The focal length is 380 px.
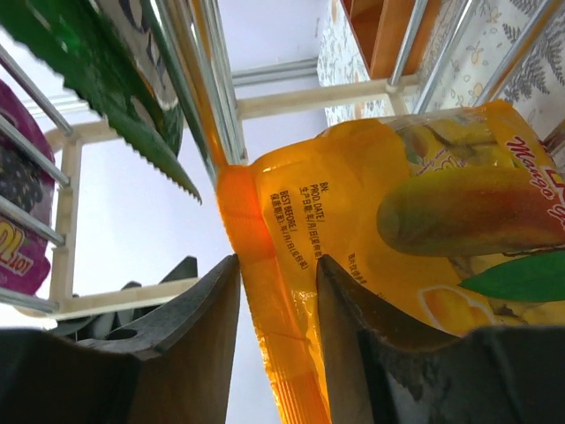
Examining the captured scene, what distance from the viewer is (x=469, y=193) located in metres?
0.165

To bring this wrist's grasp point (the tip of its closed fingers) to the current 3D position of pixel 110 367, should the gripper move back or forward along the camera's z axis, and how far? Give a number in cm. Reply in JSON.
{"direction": "back", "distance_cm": 10.6}

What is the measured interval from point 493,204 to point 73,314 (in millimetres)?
317

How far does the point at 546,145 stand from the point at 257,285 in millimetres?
191

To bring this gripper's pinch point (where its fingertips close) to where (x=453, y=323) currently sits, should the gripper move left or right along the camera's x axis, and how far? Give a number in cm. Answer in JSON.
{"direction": "right", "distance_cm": 6.9}

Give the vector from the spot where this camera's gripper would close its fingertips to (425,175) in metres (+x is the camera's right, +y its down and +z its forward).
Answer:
(0.065, -0.036, 0.019)

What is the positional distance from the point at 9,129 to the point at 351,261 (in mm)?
268

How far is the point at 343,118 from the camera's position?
2.367 ft

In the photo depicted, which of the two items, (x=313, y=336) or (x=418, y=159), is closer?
(x=313, y=336)

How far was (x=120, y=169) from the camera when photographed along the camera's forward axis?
89.3 centimetres

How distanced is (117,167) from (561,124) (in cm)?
87.3

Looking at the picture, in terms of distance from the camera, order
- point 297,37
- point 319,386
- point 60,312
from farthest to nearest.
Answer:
point 297,37 → point 60,312 → point 319,386

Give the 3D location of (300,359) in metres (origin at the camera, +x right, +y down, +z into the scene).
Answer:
(0.007, 0.059, 0.151)

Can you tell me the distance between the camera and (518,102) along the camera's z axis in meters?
0.245

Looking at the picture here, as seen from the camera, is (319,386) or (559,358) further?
(319,386)

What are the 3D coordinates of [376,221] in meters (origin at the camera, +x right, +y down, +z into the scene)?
(0.040, 0.004, 0.163)

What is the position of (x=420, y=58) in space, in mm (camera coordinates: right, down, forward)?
(131, -145, 363)

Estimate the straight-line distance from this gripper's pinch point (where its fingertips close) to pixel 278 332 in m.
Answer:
0.028

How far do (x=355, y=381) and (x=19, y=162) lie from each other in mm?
318

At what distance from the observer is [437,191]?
0.165 m

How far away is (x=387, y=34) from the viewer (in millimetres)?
335

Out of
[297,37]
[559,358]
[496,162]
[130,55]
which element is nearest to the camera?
[559,358]

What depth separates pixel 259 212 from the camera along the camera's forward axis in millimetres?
159

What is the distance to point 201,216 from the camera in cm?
87.5

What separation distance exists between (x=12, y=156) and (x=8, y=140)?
1.2 cm

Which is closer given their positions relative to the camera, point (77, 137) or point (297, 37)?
point (77, 137)

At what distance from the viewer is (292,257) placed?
156 mm
